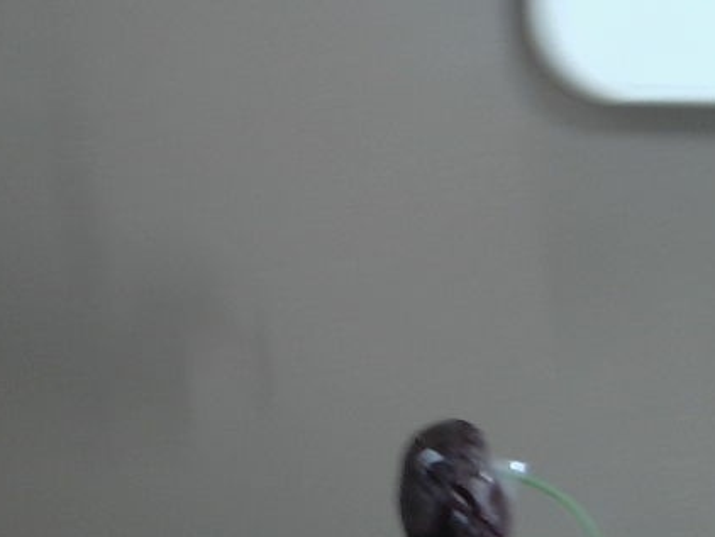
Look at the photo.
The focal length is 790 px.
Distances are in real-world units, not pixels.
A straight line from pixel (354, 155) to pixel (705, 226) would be 5 inches long.
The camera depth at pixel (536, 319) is 11 inches.
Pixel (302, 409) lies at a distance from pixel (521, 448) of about 3 inches.
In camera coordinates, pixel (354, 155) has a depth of 11 inches.
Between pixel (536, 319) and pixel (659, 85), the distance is 4 inches.
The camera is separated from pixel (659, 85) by 12 inches.
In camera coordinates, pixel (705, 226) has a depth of 12 inches.
